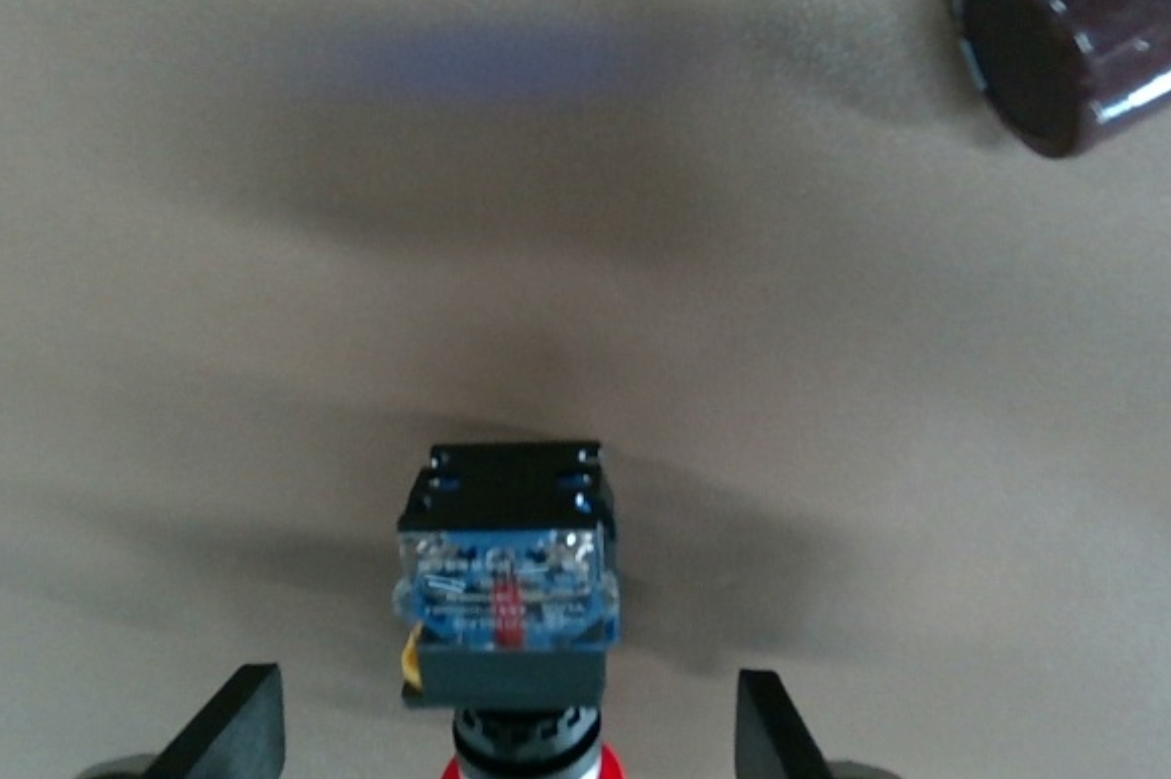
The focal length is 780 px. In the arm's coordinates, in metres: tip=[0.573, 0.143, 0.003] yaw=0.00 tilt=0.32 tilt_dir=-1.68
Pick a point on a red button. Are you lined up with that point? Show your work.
Red button: at (511, 624)
Where the gripper would land: (516, 687)
Error right in the image ~ 0.002 m
Error up in the image ~ 0.036 m
Image right, in the arm's axes = (cos(yaw), sin(yaw)) = (cos(0.00), sin(0.00)) = (1.000, 0.000)
Image up, in the arm's axes = (-sin(yaw), cos(yaw)) = (0.000, 1.000)
Move = error right * image right + error up * image up = 0.002 * (1.000, 0.000) + 0.036 * (0.000, 1.000) = (0.002, 0.036) m
Goal = tip + move = (0.573, 0.143) + (0.002, 0.036) = (0.575, 0.179) m
Distance to move = sqrt(0.002**2 + 0.036**2) = 0.036 m
Lined up (within 0.02 m)? 0.036 >= 0.02, so no
